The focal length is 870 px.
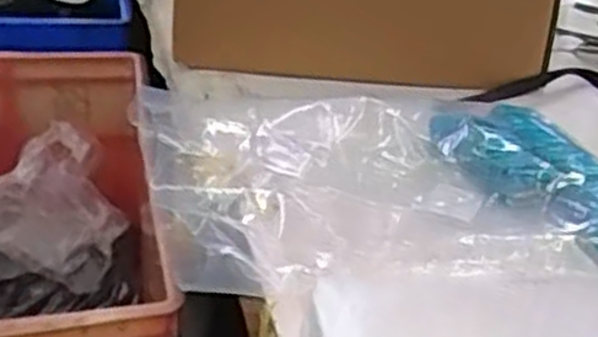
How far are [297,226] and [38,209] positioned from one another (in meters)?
1.08

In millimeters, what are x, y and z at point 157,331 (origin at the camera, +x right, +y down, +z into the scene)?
(-163, 190, 1063)

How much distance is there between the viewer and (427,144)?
2.188 feet

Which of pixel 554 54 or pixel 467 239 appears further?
pixel 554 54

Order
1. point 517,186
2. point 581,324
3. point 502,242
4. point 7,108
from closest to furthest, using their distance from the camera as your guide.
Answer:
1. point 581,324
2. point 502,242
3. point 517,186
4. point 7,108

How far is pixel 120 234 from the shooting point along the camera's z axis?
167.6 centimetres

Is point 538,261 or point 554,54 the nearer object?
point 538,261

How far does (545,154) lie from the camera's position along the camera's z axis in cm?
67.1

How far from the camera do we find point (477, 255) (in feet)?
1.81

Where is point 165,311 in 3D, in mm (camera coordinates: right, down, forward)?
(-153, 165, 1049)

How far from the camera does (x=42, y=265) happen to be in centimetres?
154.2

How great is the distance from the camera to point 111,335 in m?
1.04

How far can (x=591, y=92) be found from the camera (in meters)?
0.88

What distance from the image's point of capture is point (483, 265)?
0.55 meters

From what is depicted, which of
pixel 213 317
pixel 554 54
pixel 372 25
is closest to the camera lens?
pixel 554 54

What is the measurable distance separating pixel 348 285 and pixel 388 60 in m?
0.66

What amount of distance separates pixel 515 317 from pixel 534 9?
536 mm

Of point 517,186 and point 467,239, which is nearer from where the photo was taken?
point 467,239

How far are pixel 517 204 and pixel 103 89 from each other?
1.28 metres

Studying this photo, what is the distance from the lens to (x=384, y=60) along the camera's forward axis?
3.690 ft

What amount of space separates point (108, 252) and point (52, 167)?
0.18 m

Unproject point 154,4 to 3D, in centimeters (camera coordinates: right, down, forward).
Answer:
(-18.1, -20.8, 112.3)

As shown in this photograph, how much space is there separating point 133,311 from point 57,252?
56.3cm
